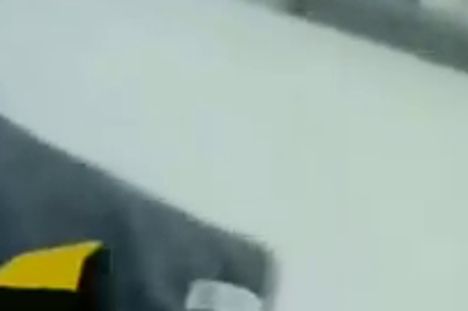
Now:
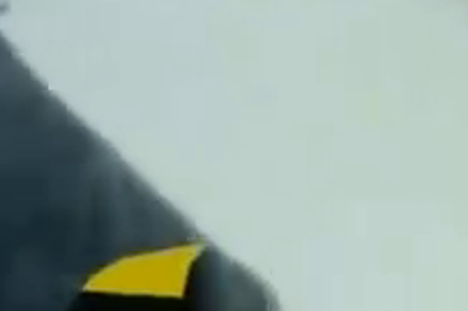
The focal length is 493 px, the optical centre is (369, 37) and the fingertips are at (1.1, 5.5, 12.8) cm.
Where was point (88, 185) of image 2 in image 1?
[111, 208]
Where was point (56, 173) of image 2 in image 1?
[83, 203]
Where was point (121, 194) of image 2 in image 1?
[142, 214]
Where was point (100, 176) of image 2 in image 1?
[117, 201]
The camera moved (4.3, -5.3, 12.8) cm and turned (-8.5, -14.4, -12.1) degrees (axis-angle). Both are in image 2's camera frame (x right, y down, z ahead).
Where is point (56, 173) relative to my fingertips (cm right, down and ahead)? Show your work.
Match in image 1: (83, 203)
Lens distortion: significant, but it mostly cancels in the depth
Without the rotation = (83, 203) rotated by (8.5, 14.4, 12.1) degrees = (218, 70)
Disparity in x = 218 - 56 = 162 px
Pixels from centre = 218 - 369 = -151 px
Depth = (focal length * move right - pixels from centre * move ahead) / disparity = (493 * 4.3 - (-151) * 12.8) / 162 = (2119.9 - (-1932.8)) / 162 = 4052.7 / 162 = 25.0 cm
Right of the camera: about -19.3 cm
Down from the camera: about 8.4 cm
From the fingertips = (right, down, depth) - fingertips = (-19.3, 8.4, 25.0) - (1.1, 5.5, 12.8) = (-20.4, 2.9, 12.2) cm
Between the fingers? no
